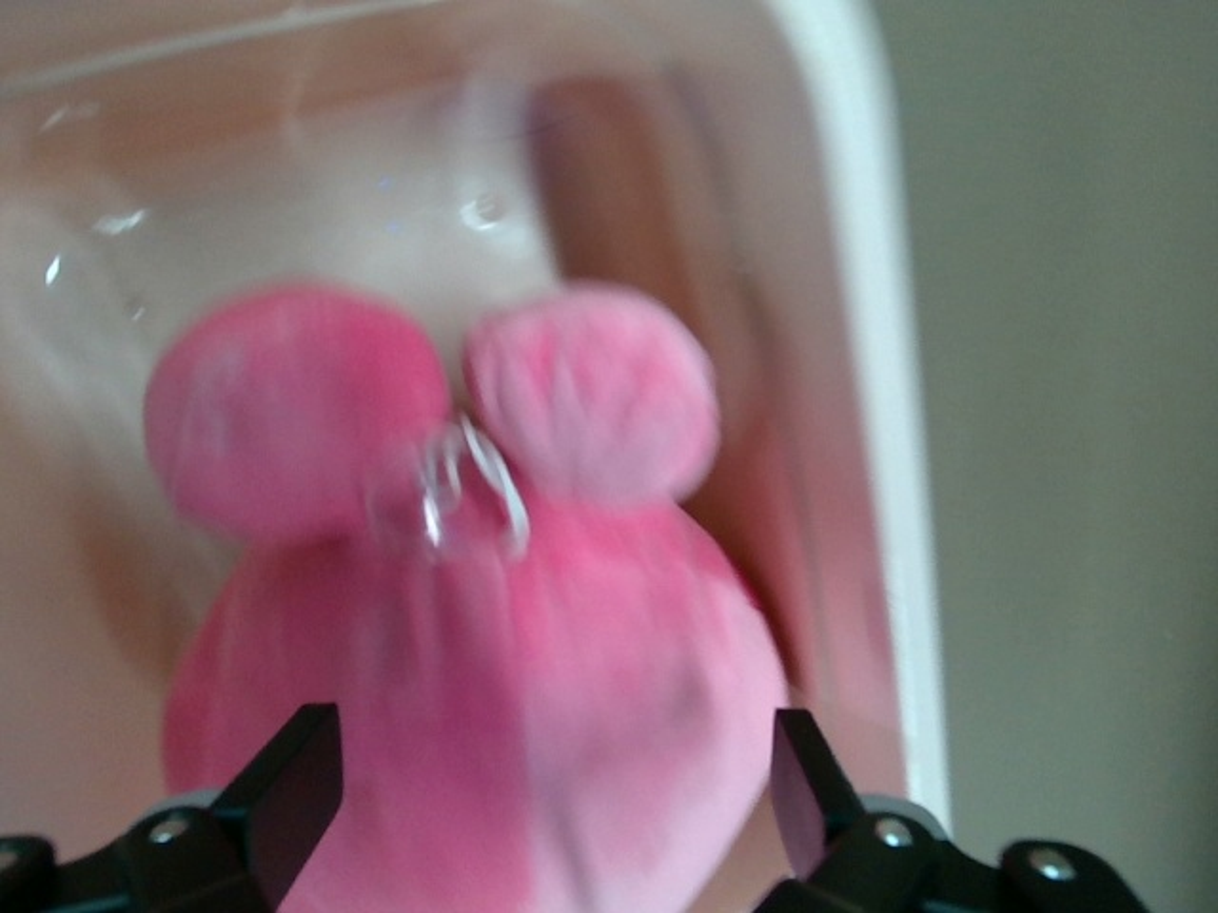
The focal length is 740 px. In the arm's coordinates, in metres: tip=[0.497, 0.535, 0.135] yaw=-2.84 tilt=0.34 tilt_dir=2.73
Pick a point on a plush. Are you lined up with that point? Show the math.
Plush: pixel (478, 630)
Where the gripper would land: (547, 675)
Offset right in the picture ≈ -0.016 m
Offset up in the picture ≈ 0.010 m
Picture right, in the arm's axes = (cos(yaw), sin(yaw)) = (cos(-2.84), sin(-2.84)) = (-0.955, -0.297)
Picture up, in the arm's axes = (-sin(yaw), cos(yaw)) = (0.297, -0.955)
Move = offset right · picture right + offset up · picture up = -0.016 · (-0.955, -0.297) + 0.010 · (0.297, -0.955) = (0.018, -0.005) m
Target = tip + move = (0.497, 0.535) + (0.018, -0.005) = (0.515, 0.530) m
Length of the move = √(0.018² + (-0.005)²) = 0.019 m
Lined up (within 0.02 m)? 0.019 < 0.02, so yes
